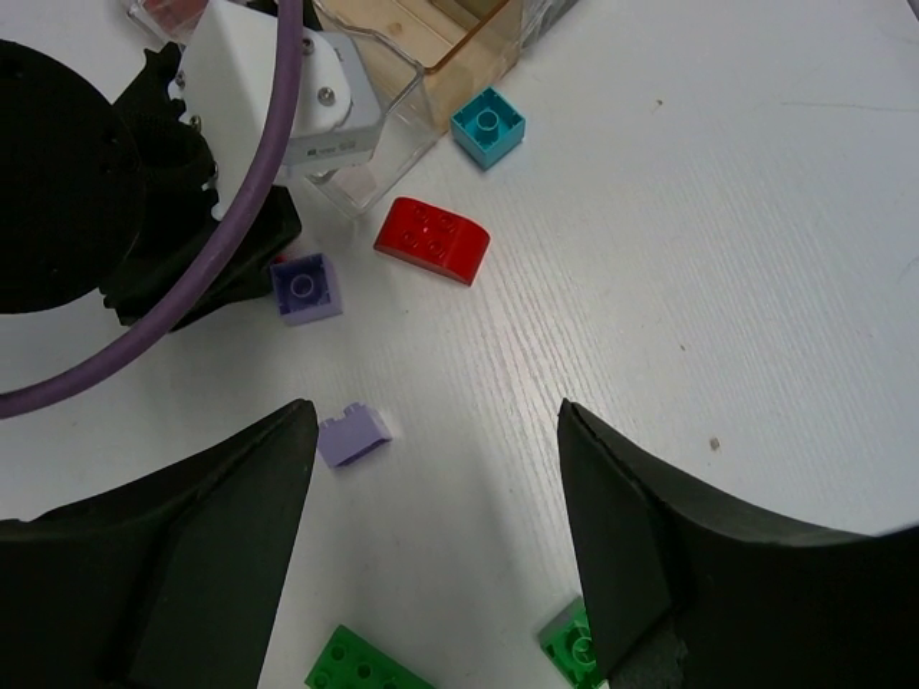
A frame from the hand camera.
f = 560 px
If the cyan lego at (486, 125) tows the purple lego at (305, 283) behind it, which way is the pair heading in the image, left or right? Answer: Right.
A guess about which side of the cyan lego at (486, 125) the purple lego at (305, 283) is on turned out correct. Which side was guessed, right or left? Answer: Left.
